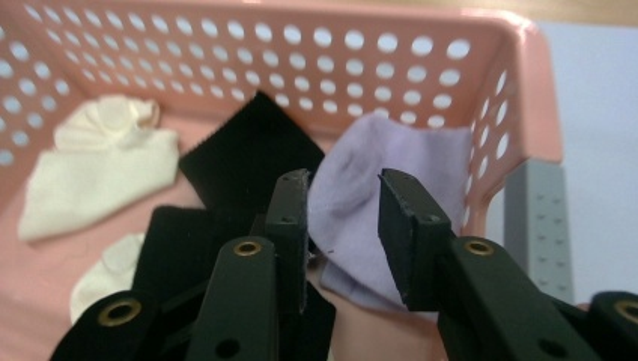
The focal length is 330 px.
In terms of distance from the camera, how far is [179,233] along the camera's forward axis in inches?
5.86

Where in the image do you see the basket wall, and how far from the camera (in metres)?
(527, 91), 0.108 metres

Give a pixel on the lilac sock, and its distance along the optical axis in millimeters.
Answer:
(422, 161), 159 millimeters

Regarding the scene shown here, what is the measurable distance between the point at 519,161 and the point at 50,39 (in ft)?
0.89

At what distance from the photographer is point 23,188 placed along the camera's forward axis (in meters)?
0.21

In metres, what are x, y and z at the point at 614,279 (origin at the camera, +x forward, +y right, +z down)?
(0.152, 0.139, 0.046)

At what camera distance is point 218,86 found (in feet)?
0.66

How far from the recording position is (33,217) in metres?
0.19

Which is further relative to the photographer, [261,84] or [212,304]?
[261,84]

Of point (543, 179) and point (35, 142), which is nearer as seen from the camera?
point (543, 179)

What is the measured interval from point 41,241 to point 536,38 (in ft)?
0.90

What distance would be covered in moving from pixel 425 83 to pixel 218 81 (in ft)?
0.39

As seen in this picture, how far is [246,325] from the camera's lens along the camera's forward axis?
5.1 centimetres

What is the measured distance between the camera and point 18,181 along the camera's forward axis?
8.37 inches

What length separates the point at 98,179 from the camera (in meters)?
0.20

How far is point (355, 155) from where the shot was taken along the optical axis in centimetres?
15.5

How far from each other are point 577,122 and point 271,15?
0.605 feet

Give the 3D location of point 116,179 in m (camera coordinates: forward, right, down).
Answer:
(0.199, -0.124, 0.000)

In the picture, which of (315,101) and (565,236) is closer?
(565,236)
